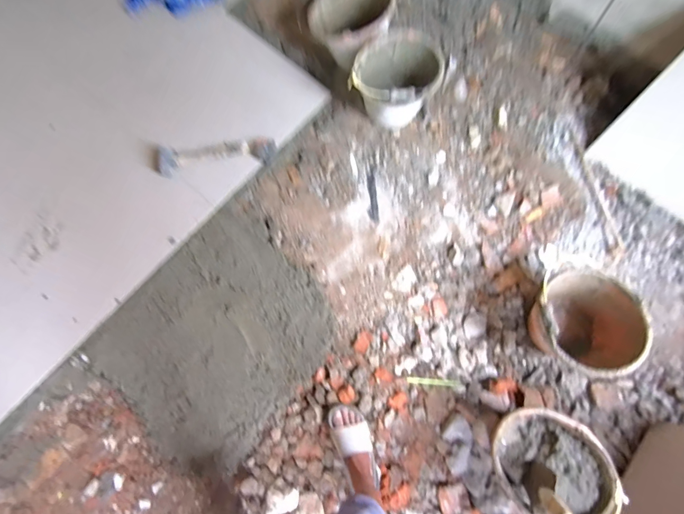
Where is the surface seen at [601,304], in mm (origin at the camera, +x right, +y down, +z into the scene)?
(790, 144, 1076)

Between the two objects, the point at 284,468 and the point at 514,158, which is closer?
the point at 284,468

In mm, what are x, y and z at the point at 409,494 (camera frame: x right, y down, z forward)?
(195, 693, 1019)

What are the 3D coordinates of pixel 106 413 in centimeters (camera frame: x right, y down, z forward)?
(-75.6, 50.2, 111.5)

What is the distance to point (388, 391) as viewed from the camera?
110.5cm

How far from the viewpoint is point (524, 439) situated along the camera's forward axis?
0.944 m

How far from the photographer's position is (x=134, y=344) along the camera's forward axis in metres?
1.122

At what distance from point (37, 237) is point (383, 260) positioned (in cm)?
117.5

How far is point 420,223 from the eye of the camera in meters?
1.219

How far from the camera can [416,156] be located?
4.197 ft

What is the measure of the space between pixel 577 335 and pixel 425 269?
0.521 metres

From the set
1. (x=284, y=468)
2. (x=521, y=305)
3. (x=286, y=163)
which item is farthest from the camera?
(x=286, y=163)

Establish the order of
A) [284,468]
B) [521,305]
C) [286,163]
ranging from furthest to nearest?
[286,163], [521,305], [284,468]

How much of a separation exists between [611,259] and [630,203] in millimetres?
212

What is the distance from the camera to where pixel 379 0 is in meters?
1.217

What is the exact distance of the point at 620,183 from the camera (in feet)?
4.114

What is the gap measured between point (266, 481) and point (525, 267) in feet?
3.485

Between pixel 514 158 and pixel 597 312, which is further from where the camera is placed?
pixel 514 158

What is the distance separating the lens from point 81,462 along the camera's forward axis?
105.5 centimetres

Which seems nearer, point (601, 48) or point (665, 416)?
point (665, 416)

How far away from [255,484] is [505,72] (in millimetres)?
1670

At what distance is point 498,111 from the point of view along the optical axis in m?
1.320

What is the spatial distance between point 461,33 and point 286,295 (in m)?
1.223
